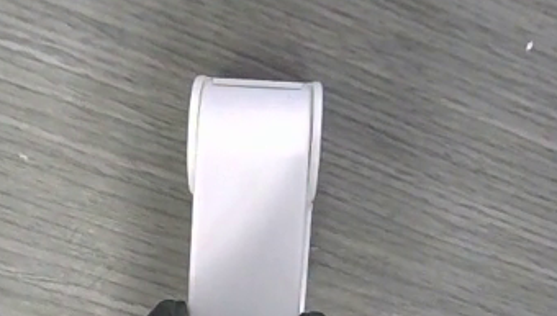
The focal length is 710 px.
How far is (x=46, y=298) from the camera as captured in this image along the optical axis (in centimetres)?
17.5

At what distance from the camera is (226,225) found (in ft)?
0.465

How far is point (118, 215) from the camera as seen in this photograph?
6.80 inches

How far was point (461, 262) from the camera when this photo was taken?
184 mm

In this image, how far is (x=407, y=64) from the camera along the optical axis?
0.569 ft

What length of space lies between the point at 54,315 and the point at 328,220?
0.242ft

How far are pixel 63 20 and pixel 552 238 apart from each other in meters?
0.133

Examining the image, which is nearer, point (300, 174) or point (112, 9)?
point (300, 174)

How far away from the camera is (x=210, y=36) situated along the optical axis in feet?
0.551

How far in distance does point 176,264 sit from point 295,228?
1.84 inches

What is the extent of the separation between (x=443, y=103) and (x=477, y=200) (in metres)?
0.026

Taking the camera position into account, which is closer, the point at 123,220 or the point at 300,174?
the point at 300,174

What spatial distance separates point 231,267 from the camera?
142 mm

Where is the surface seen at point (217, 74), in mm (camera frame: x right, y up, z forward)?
(-15, 19, 170)

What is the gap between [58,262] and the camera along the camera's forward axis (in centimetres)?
17.3

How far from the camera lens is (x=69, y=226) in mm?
172

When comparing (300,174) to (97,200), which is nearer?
(300,174)

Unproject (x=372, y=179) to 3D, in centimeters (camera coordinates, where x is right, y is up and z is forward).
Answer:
(2.3, -0.6, 17.8)

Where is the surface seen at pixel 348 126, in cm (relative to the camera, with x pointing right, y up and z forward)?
(1.7, 0.7, 17.5)

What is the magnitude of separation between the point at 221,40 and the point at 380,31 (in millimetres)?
37
